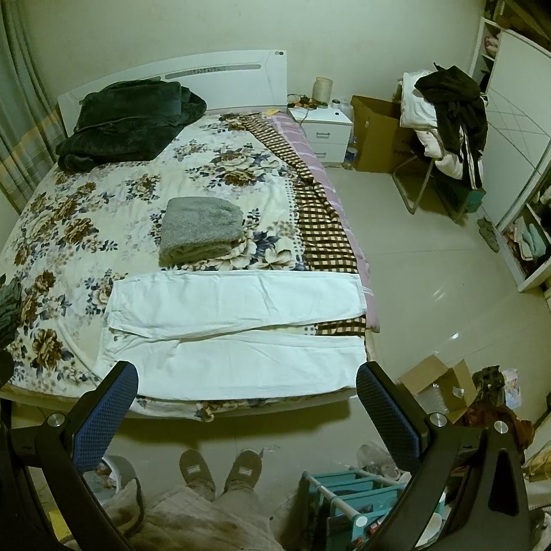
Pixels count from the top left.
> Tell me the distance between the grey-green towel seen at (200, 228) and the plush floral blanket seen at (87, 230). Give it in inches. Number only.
23.8
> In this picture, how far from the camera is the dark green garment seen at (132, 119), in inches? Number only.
49.6
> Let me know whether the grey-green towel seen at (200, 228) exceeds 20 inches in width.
no
